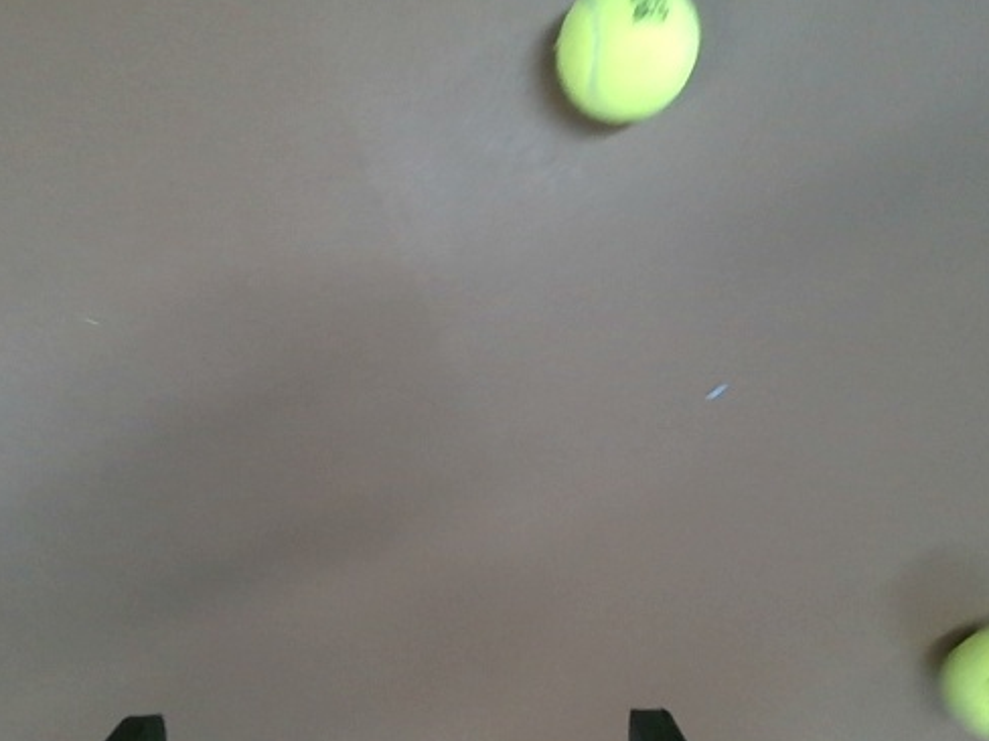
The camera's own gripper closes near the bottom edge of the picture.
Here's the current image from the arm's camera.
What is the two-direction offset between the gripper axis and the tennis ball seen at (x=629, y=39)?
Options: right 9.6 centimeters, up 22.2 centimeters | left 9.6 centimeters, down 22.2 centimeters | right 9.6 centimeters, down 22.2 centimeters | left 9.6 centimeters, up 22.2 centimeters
right 9.6 centimeters, up 22.2 centimeters

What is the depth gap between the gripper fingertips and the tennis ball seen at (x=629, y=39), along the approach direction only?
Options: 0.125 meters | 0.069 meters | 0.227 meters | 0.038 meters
0.227 meters

